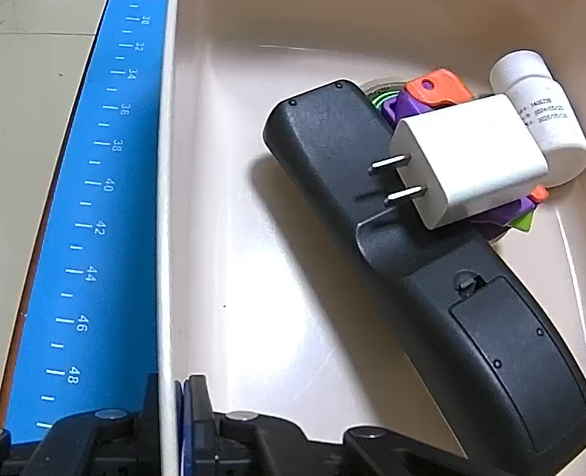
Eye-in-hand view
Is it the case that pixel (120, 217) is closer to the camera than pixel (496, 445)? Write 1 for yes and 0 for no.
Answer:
0
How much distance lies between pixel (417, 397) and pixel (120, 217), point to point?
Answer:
Around 133 mm.
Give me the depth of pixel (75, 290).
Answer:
Depth: 199 mm.
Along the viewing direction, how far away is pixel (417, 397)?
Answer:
Roughly 211 mm from the viewpoint.
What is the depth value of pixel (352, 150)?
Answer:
Approximately 215 mm.
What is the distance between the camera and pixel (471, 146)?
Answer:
About 191 mm from the camera.
